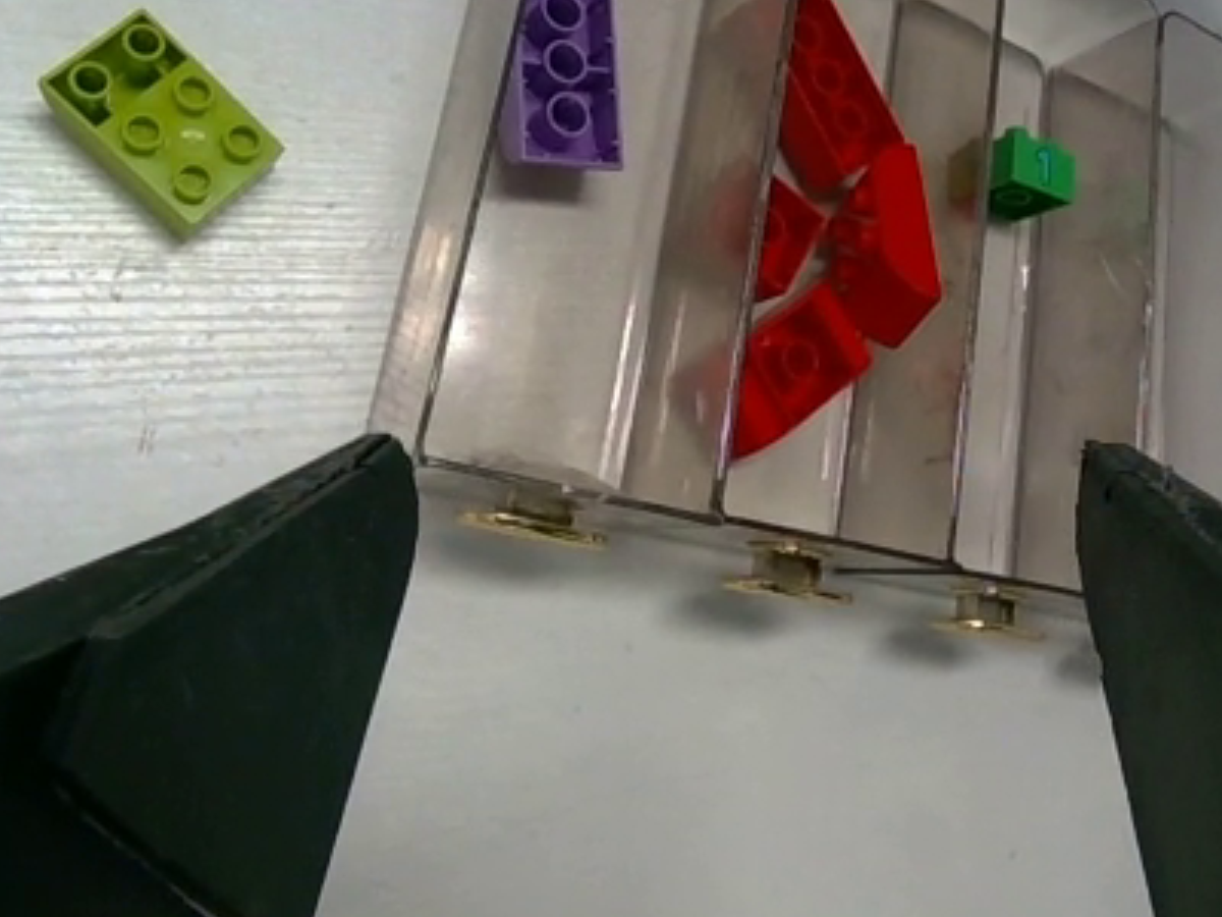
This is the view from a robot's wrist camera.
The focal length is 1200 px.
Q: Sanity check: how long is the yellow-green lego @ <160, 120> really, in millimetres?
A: Roughly 50 mm
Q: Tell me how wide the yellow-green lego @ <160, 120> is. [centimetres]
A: Roughly 3.4 cm
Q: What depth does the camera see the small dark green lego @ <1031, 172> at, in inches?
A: Roughly 17.1 in
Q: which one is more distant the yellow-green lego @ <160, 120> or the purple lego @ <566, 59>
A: The purple lego
